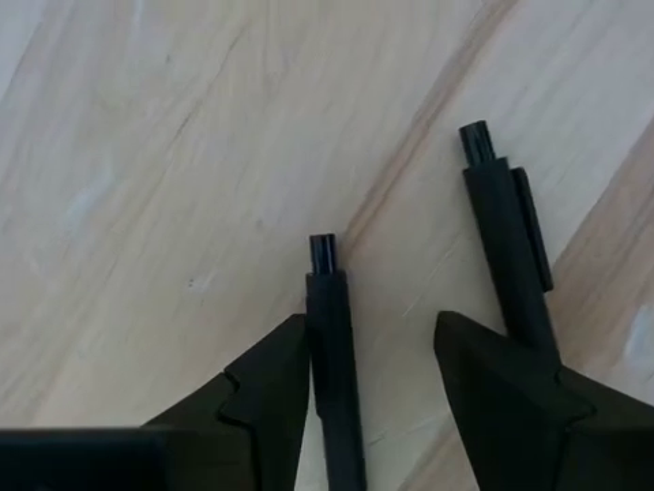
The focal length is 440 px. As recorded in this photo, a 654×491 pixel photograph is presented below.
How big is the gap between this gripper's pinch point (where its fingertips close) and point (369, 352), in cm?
1.1

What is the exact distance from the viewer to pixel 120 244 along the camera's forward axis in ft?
0.337

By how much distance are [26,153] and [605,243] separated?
0.427ft

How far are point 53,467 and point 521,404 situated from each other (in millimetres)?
62

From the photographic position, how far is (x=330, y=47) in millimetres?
93

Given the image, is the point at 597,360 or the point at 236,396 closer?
the point at 236,396

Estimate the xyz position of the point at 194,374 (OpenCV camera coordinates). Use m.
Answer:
(-0.031, 0.030, 0.104)

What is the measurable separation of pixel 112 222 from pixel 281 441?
0.064 meters

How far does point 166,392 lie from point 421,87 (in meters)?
0.090

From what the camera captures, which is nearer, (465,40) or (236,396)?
(236,396)

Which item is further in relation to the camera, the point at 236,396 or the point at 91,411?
the point at 91,411

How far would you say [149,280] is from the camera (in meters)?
0.103

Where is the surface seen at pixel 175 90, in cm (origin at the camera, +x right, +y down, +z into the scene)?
(-3.3, -3.4, 9.7)

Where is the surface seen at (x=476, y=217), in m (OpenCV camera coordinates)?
(0.031, -0.006, 0.092)

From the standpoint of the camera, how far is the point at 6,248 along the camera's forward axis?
0.106 metres

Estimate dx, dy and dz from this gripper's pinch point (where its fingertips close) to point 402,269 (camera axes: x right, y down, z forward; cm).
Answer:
(0.5, -1.5, -1.3)

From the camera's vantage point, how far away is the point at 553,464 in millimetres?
60

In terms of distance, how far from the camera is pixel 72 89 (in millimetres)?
100

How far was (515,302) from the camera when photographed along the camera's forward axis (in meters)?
0.090

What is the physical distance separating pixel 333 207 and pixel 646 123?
0.215 ft

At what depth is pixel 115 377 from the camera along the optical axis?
0.349 ft

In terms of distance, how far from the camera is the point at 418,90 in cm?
9.2

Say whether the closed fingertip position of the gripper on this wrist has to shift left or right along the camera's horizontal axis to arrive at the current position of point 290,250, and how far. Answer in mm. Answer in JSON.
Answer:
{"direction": "left", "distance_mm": 19}

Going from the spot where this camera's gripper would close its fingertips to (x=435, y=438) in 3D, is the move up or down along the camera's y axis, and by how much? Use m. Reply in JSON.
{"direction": "down", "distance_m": 0.023}
